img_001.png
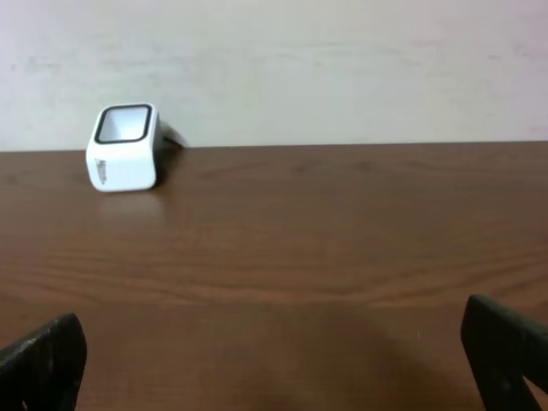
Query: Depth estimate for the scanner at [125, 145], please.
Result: 465 mm
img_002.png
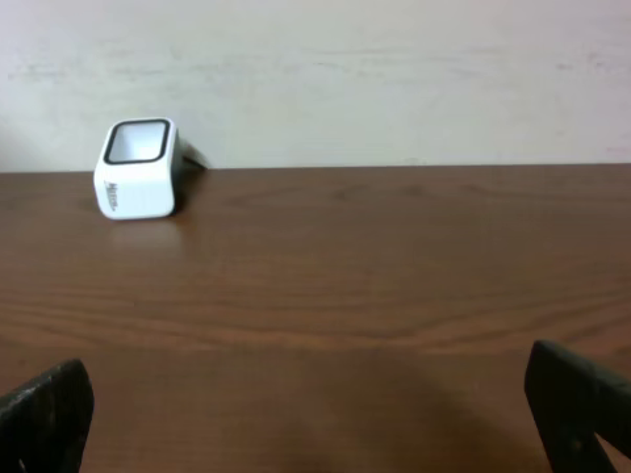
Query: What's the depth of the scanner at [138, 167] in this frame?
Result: 461 mm
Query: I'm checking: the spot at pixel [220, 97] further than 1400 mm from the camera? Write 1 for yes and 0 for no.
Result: 0
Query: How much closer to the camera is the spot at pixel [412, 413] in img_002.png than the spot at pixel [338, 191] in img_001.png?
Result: 204 mm
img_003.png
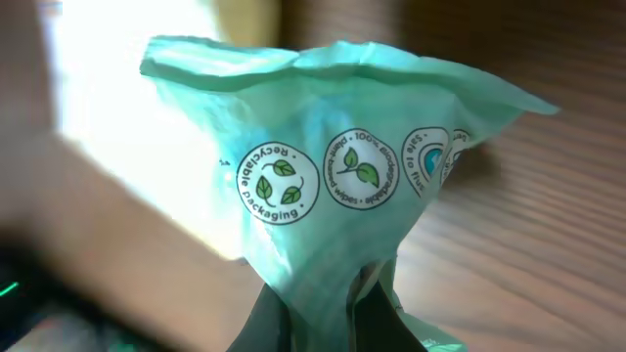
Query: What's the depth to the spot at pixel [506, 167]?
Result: 124 mm
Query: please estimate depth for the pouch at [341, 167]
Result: 71 mm
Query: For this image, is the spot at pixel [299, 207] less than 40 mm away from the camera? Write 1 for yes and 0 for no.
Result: 0
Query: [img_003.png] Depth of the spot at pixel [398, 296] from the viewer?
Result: 171 mm
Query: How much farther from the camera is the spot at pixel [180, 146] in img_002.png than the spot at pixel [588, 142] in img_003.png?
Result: 427 mm
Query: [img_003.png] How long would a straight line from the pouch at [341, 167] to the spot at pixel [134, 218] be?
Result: 211 mm
